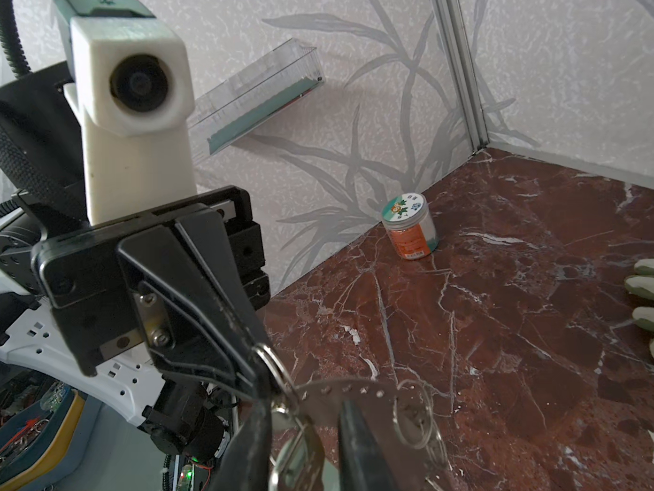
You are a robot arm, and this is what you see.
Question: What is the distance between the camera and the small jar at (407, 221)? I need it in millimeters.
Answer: 550 mm.

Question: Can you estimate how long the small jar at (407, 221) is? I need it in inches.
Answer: 4.4 in.

